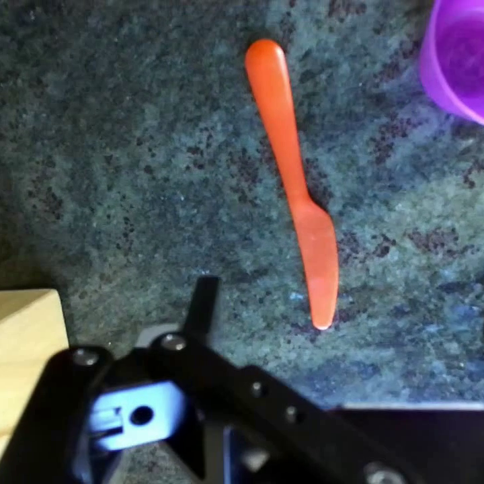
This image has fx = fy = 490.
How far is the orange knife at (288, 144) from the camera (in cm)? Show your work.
Physical span ≈ 16.7 cm
Opposite edges: (261, 40), (333, 315)
Apparent span = √((333 - 261)² + (315 - 40)²) = 284 px
Distance = focal length × physical span / apparent span = 490 × 16.7 / 284 = 28.8 cm
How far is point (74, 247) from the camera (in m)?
0.32
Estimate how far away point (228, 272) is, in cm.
31.3
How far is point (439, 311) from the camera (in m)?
0.30
